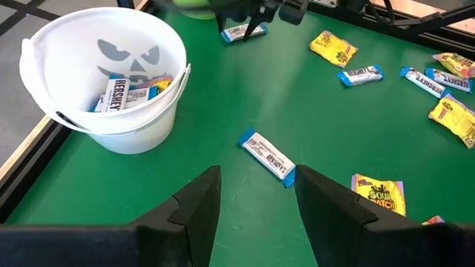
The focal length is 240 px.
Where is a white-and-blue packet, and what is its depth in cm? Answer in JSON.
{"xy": [269, 157], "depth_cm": 32.6}
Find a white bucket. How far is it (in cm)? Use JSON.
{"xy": [127, 126], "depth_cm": 22.5}
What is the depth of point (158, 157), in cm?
31.2
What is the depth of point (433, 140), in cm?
39.3
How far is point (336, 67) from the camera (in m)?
0.443
